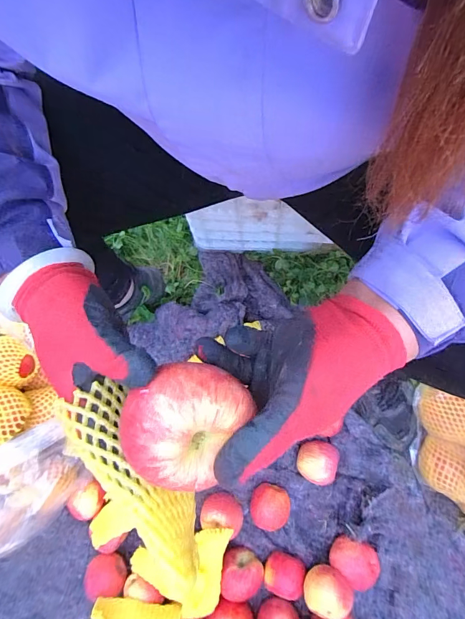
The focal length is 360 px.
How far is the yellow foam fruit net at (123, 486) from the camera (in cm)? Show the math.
Edges: (126, 390), (180, 599)
Physical size ≈ 14.9 cm
Size in pixels = √((180 - 126)² + (599 - 390)²) = 216 px
Distance = focal length · physical size / size in pixels = 360 · 14.9 / 216 = 24.8 cm
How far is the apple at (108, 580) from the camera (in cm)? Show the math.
Edges: (105, 554), (105, 597)
Physical size ≈ 8.2 cm
Size in pixels = 597 - 554 = 43 px
Distance = focal length · physical size / size in pixels = 360 · 8.2 / 43 = 68.7 cm
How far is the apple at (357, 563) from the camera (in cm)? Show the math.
Edges: (335, 539), (375, 583)
Physical size ≈ 11.1 cm
Size in pixels = √((375 - 335)² + (583 - 539)²) = 59 px
Distance = focal length · physical size / size in pixels = 360 · 11.1 / 59 = 67.7 cm
